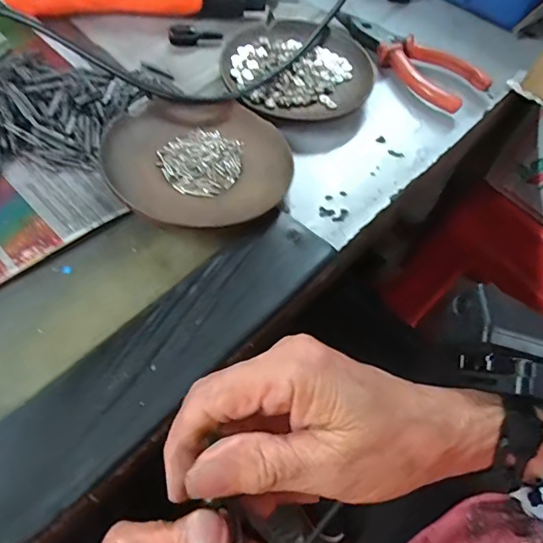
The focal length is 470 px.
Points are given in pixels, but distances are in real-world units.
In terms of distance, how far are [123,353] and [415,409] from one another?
138 mm

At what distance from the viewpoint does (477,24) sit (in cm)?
42.7

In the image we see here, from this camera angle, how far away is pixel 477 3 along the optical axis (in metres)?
0.434

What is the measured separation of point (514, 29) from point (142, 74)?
0.330 metres

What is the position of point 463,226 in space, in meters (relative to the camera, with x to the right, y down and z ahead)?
(0.227, -0.054, 0.559)

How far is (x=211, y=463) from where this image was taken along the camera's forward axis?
0.561 feet

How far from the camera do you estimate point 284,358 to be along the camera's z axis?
0.183 metres

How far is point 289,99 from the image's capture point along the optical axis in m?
0.343

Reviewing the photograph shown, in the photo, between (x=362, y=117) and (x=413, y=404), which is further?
(x=362, y=117)

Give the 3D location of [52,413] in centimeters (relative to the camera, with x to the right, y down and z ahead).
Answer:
(-9.7, 6.3, 21.0)

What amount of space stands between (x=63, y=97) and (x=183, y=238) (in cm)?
13.4

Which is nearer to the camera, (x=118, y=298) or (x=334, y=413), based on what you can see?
(x=334, y=413)

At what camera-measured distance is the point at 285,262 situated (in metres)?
0.266

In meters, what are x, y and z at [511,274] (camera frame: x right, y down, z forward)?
(0.272, 0.003, 0.535)

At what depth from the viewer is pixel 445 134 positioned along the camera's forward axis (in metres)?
0.350

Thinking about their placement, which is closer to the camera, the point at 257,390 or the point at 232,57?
the point at 257,390

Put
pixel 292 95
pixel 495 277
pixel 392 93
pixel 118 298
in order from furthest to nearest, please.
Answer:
1. pixel 495 277
2. pixel 392 93
3. pixel 292 95
4. pixel 118 298

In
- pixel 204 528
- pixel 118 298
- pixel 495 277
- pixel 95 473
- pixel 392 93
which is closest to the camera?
pixel 204 528

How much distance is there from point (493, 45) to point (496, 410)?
332mm

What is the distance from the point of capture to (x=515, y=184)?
490 mm

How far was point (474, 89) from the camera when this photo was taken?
373 millimetres

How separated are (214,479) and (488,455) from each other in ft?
0.392

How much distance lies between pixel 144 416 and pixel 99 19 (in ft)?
1.093
